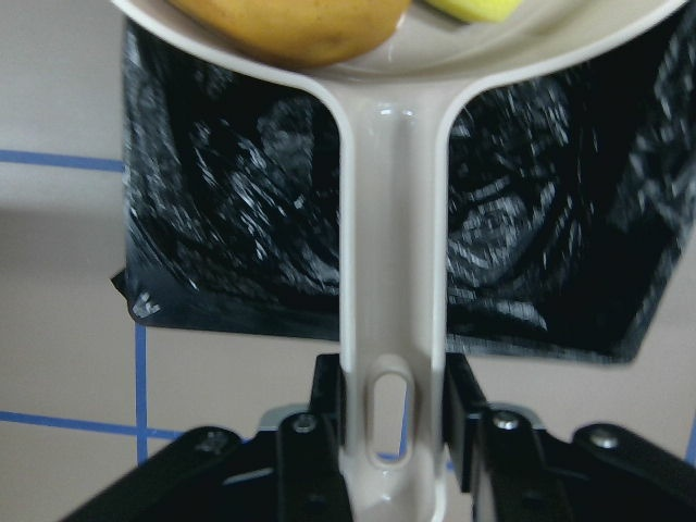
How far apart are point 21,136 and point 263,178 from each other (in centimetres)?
24.1

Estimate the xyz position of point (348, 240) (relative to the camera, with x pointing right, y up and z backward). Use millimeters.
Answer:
(-2, 6, -152)

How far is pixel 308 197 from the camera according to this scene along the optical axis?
0.326 m

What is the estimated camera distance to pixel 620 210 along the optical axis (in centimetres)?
30.6

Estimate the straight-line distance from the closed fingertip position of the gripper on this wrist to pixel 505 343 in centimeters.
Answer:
18.6

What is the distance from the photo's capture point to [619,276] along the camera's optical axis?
0.315 m

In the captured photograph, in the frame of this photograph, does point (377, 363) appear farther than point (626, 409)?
No

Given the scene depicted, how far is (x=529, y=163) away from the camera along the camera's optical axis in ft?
1.063

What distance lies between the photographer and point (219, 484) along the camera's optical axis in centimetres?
9.9

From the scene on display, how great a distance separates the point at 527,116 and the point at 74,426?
461 millimetres

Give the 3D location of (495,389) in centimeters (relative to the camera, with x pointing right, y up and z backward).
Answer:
(11.7, -11.0, -42.9)

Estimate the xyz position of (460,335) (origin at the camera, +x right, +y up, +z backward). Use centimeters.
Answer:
(6.7, -4.9, -32.8)

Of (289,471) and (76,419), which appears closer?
(289,471)

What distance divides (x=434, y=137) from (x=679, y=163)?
0.219 m

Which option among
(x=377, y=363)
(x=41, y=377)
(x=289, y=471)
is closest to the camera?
(x=289, y=471)

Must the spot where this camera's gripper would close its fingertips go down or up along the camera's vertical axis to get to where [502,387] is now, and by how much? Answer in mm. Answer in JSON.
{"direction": "down", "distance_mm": 69}

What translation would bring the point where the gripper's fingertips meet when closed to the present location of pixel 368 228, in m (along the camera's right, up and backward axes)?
(-0.008, 0.048, 0.003)

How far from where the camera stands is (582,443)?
10.6cm

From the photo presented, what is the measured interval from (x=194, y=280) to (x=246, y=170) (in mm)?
77

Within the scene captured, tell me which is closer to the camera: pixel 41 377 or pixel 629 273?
pixel 629 273

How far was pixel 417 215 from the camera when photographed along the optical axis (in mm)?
154

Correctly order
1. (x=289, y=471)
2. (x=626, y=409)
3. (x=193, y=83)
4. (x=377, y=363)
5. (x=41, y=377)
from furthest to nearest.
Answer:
(x=41, y=377)
(x=626, y=409)
(x=193, y=83)
(x=377, y=363)
(x=289, y=471)

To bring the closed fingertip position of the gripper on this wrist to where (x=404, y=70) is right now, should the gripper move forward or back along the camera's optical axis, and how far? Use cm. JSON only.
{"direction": "forward", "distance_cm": 2.8}

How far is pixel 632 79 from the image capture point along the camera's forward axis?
0.289m

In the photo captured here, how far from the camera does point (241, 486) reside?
9.9 centimetres

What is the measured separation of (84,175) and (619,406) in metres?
0.484

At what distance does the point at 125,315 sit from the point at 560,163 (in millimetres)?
366
